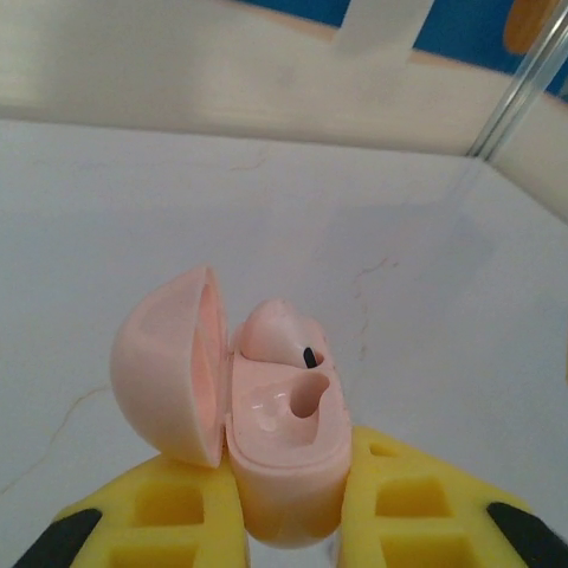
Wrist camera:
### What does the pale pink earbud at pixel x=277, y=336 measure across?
A gripper closing on the pale pink earbud at pixel x=277, y=336 needs an opening of about 1.6cm.

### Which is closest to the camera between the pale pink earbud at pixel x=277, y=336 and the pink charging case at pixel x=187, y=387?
Between the pale pink earbud at pixel x=277, y=336 and the pink charging case at pixel x=187, y=387, the one closer to the camera is the pink charging case.

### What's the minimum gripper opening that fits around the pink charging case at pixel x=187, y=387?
From the image, the width of the pink charging case at pixel x=187, y=387 is estimated at 4.3cm.

